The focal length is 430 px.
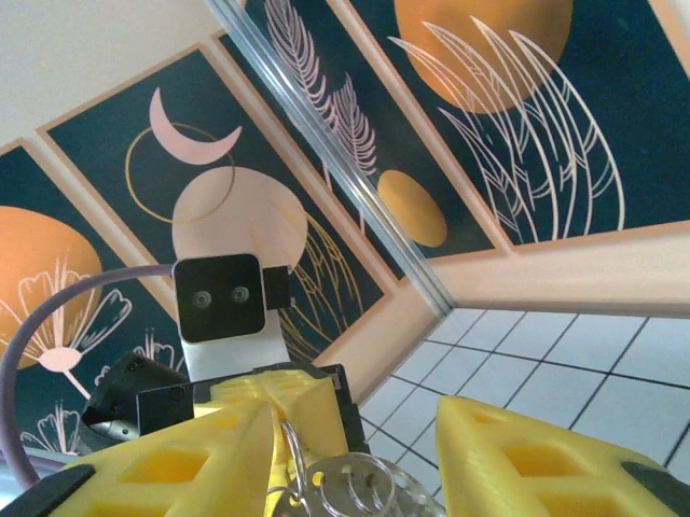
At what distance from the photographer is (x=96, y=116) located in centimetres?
73.3

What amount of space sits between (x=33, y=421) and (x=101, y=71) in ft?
1.96

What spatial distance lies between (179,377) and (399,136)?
55.5 centimetres

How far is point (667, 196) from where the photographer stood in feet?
1.45

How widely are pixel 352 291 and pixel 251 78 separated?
47.1 centimetres

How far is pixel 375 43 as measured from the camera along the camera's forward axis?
24.04 inches

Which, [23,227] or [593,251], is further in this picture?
[23,227]

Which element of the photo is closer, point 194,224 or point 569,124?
point 569,124

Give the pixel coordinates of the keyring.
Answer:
(350, 487)

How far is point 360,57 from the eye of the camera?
656 mm

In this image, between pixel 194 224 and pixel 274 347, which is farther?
pixel 194 224

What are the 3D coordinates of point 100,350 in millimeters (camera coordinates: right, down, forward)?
(-411, 148, 712)

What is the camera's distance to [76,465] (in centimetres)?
6.5

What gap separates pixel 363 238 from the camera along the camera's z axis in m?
0.90

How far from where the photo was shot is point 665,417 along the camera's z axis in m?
0.40

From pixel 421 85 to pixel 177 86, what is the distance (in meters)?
0.47

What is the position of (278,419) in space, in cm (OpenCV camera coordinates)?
(-1.9, 4.6, 12.5)

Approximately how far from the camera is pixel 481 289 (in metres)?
0.82
